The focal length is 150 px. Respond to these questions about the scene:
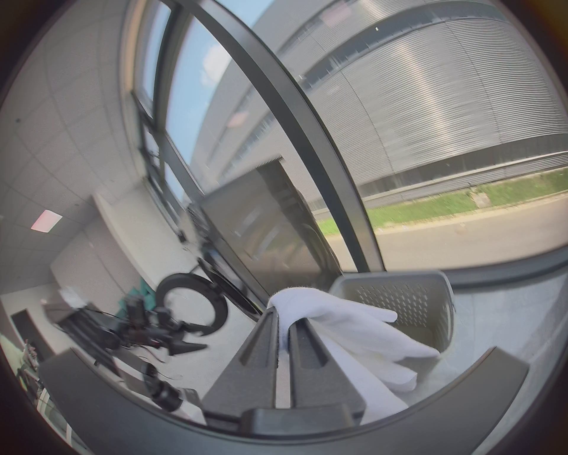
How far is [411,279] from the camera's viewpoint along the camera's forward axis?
362 millimetres

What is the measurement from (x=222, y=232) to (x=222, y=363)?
3.592ft

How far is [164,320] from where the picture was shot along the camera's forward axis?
0.293 metres

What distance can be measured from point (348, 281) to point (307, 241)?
0.218m

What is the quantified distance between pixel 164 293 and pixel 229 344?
0.633 m

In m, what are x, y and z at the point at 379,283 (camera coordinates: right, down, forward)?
(0.320, 0.193, 0.449)

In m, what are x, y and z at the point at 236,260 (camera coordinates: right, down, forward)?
(-0.127, 0.091, 0.394)

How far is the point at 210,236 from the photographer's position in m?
0.360

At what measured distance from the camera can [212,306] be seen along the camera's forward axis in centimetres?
81.5

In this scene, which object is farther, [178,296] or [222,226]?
[178,296]

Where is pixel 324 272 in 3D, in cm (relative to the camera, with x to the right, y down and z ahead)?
(16.8, 19.1, 62.0)

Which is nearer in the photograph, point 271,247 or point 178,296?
point 271,247

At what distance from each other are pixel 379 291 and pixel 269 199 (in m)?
0.491

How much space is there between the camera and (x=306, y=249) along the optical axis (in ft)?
1.826

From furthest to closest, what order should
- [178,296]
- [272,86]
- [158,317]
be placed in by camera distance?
[178,296], [272,86], [158,317]

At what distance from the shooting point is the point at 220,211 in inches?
14.64

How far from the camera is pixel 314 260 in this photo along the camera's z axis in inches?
22.95

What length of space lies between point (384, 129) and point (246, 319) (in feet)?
4.694

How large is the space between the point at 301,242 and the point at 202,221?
0.331 m

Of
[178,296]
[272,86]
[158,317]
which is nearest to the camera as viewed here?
[158,317]

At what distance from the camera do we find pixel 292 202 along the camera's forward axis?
52.6 centimetres

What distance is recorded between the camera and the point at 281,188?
0.502 m
